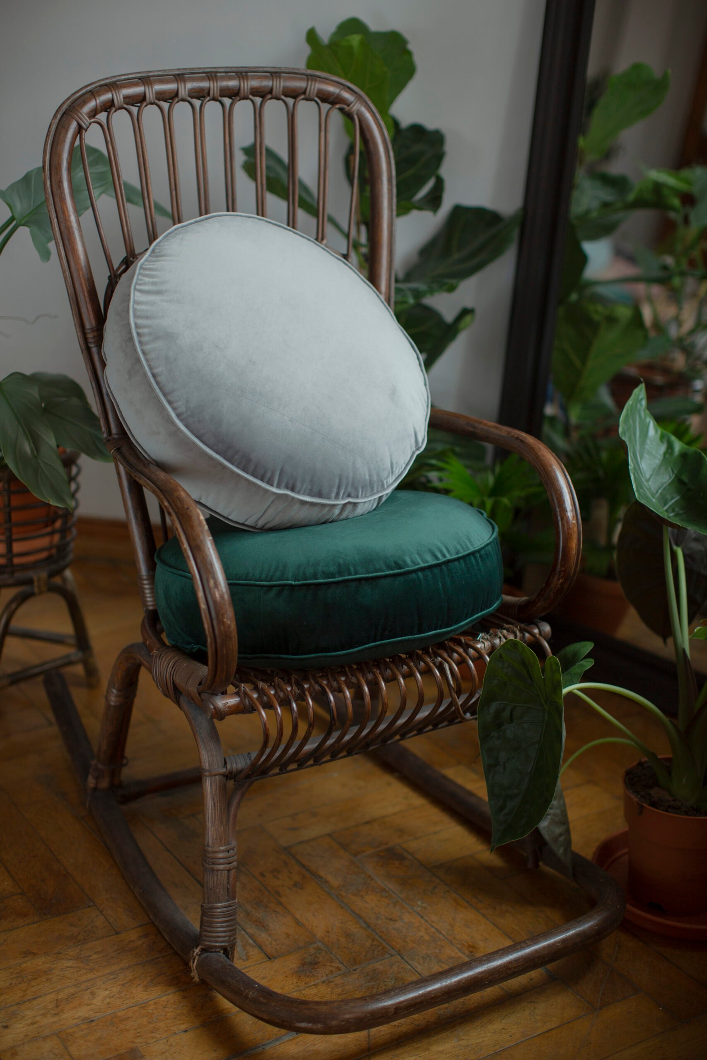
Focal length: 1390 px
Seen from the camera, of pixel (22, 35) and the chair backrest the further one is pixel (22, 35).
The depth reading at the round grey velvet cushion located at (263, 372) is 5.8 ft.
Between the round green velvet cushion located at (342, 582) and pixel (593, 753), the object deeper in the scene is pixel (593, 753).
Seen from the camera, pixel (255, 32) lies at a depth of 8.2 ft.
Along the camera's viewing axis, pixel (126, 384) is 5.8 ft out.
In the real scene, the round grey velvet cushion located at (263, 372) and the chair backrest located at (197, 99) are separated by 2.0 ft, point to point.
